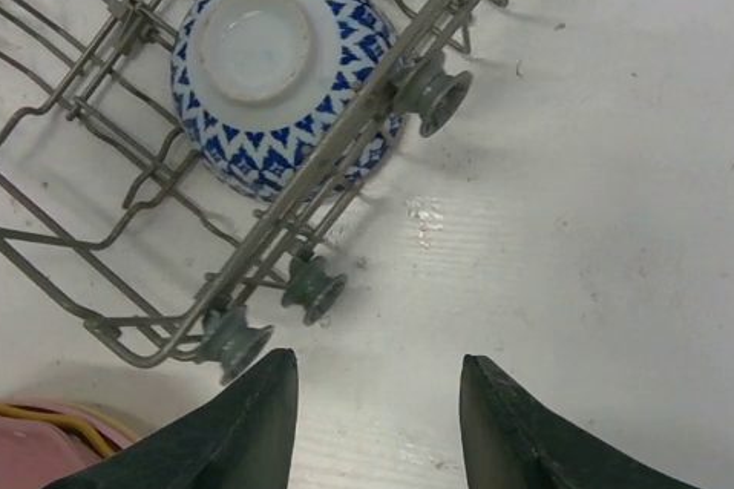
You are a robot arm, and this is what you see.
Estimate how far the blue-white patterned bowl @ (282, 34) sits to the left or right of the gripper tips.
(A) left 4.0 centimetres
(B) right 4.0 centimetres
A
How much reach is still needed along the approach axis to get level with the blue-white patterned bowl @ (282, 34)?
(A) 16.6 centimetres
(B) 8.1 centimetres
A
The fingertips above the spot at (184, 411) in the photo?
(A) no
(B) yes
B
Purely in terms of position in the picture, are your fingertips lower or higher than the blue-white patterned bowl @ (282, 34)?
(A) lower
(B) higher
A
